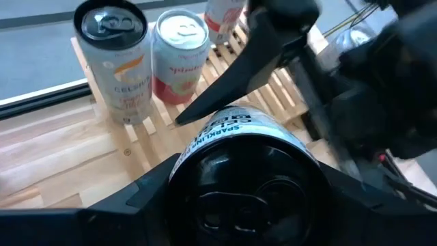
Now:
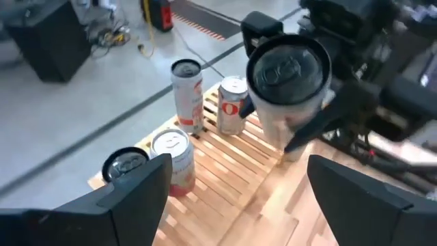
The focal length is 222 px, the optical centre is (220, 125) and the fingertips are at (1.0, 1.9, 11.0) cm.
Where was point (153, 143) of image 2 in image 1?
[162, 20]
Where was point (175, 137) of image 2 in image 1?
[192, 26]
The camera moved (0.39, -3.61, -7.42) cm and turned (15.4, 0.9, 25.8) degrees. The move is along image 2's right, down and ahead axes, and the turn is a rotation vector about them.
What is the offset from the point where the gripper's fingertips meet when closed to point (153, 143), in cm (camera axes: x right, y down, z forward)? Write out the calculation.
In image 1: (162, 20)
Lens distortion: small
With the camera's turn undone = (162, 20) rotated by (-15.4, -0.9, -25.8) degrees = (138, 117)
Parallax in y = 117 - 143 = -26 px
Pixels from centre = 117 - 125 = -8 px
Depth = (focal length · move down - pixels from centre · move ahead) / parallax = (222 · (-3.61) - (-8) · (-7.42)) / (-26) = (-801.42 - 59.36) / (-26) = -860.78 / (-26) = 33.1 cm
Right of the camera = (x - centre x) · depth / focal length = (153 - 220) · 33.1 / 222 = -10.0 cm
Down from the camera = (y - centre y) · depth / focal length = (143 - 125) · 33.1 / 222 = 2.7 cm
From the fingertips = (right, down, depth) - fingertips = (-10.0, 2.7, 33.1) - (1.0, 1.9, 11.0) = (-11.0, 0.8, 22.1) cm
If I closed now, would that point be between the fingertips? no
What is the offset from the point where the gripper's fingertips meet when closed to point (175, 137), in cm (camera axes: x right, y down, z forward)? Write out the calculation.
In image 1: (192, 26)
Lens distortion: small
With the camera's turn undone = (192, 26) rotated by (-15.4, -0.9, -25.8) degrees = (166, 110)
Parallax in y = 110 - 137 = -27 px
Pixels from centre = 110 - 125 = -15 px
Depth = (focal length · move down - pixels from centre · move ahead) / parallax = (222 · (-3.61) - (-15) · (-7.42)) / (-27) = (-801.42 - 111.3) / (-27) = -912.72 / (-27) = 33.8 cm
Right of the camera = (x - centre x) · depth / focal length = (175 - 220) · 33.8 / 222 = -6.9 cm
Down from the camera = (y - centre y) · depth / focal length = (137 - 125) · 33.8 / 222 = 1.8 cm
From the fingertips = (right, down, depth) - fingertips = (-6.9, 1.8, 33.8) - (1.0, 1.9, 11.0) = (-7.9, -0.1, 22.8) cm
If I closed now, would that point be between the fingertips? no
